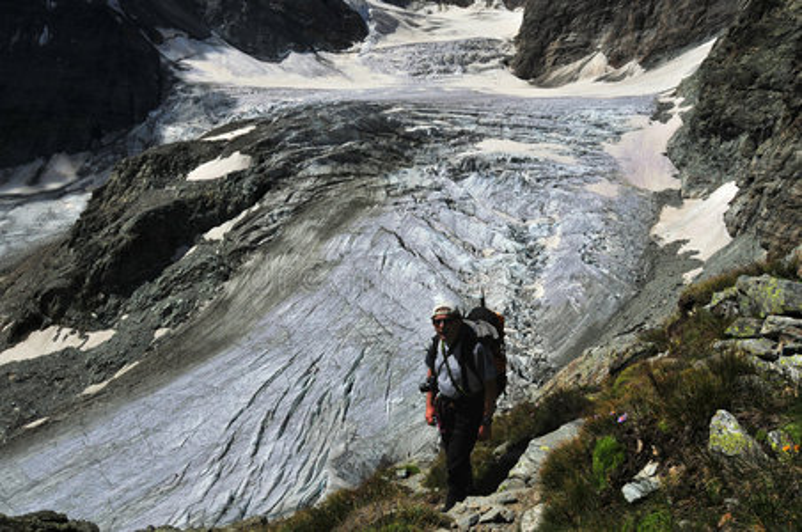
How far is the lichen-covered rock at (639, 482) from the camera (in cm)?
400.8
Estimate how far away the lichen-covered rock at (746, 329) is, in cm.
552.1
